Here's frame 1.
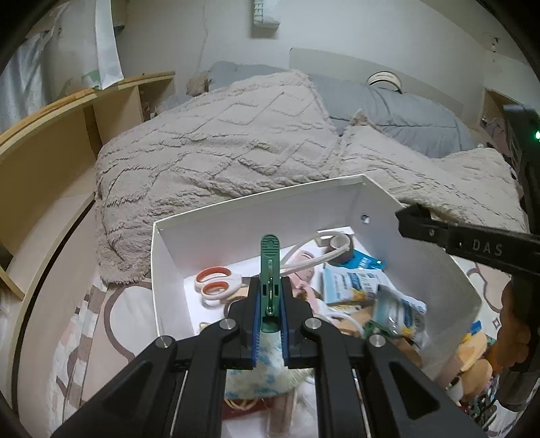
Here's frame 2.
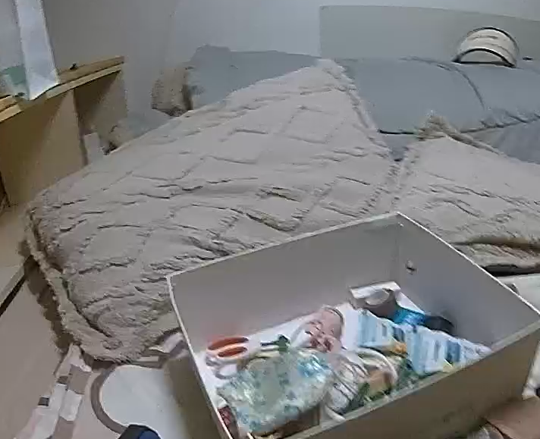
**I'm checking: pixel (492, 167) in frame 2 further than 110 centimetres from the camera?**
no

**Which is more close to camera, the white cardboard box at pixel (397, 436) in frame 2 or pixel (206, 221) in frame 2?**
the white cardboard box at pixel (397, 436) in frame 2

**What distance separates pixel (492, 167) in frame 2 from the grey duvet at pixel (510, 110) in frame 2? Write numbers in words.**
twenty-three centimetres

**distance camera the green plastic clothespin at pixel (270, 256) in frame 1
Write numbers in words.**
thirteen centimetres

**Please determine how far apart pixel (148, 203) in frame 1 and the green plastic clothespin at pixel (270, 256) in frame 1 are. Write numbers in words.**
twenty-five centimetres

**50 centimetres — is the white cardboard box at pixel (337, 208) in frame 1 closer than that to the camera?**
yes

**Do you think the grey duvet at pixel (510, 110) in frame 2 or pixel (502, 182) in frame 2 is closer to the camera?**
pixel (502, 182) in frame 2

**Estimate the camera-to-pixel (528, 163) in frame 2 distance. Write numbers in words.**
eighty-five centimetres

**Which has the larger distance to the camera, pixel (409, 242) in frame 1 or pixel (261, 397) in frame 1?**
pixel (409, 242) in frame 1

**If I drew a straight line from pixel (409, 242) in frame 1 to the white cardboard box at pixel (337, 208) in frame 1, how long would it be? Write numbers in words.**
thirteen centimetres

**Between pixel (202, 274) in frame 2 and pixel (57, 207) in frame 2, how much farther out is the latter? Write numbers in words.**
sixteen centimetres

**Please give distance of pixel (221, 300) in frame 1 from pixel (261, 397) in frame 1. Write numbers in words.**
fourteen centimetres

